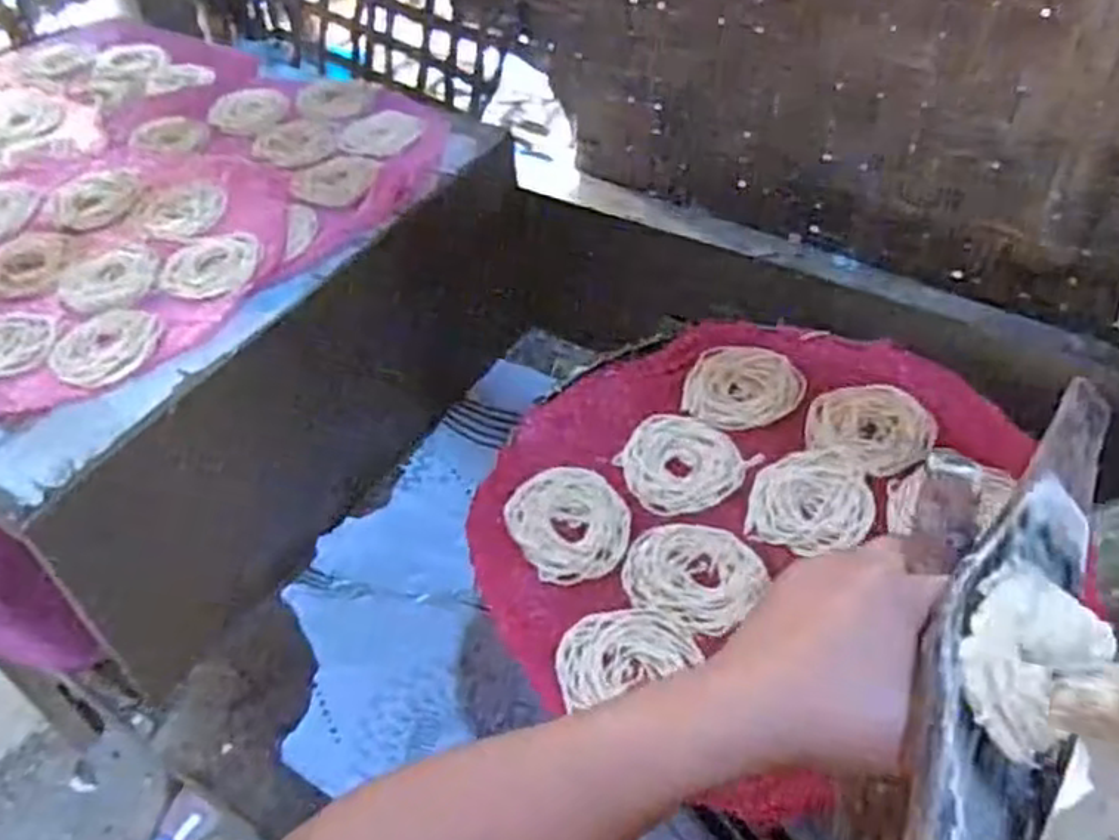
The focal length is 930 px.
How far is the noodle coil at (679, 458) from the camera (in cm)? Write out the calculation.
Opposite edges: (634, 429), (731, 495)
Real span ≈ 7.6 cm
Apparent span = √((731 - 634)² + (495 - 429)²) = 117 px
Depth = focal length × real span / apparent span = 930 × 7.6 / 117 = 60.4 cm
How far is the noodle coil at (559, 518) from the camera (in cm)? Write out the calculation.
Opposite edges: (504, 524), (631, 524)
Real span ≈ 7.8 cm
Apparent span = 631 - 504 = 127 px
Depth = focal length × real span / apparent span = 930 × 7.8 / 127 = 57.1 cm
